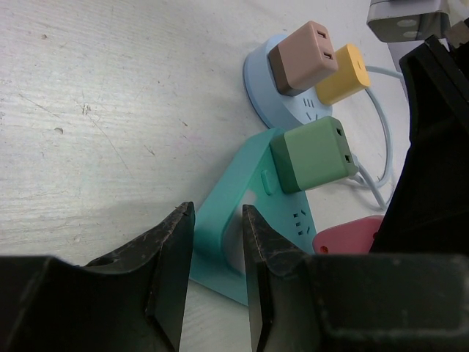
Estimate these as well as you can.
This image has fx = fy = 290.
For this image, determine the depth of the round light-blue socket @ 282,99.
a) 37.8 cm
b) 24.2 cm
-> b
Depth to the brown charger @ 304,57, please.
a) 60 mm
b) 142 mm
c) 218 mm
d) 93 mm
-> c
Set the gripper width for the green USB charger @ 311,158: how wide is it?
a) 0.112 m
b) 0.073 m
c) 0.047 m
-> c
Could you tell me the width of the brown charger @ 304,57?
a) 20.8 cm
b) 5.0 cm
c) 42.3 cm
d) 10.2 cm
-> b
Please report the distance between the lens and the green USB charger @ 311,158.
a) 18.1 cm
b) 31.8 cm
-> a
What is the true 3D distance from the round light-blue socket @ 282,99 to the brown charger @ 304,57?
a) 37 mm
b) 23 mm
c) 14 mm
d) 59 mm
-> a
